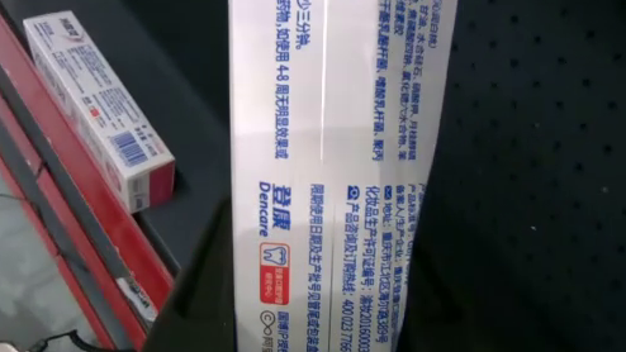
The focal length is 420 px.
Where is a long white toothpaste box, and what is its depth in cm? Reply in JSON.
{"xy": [128, 151], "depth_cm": 33.8}
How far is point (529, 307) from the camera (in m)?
0.443
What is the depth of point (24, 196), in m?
1.128
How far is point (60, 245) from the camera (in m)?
1.033
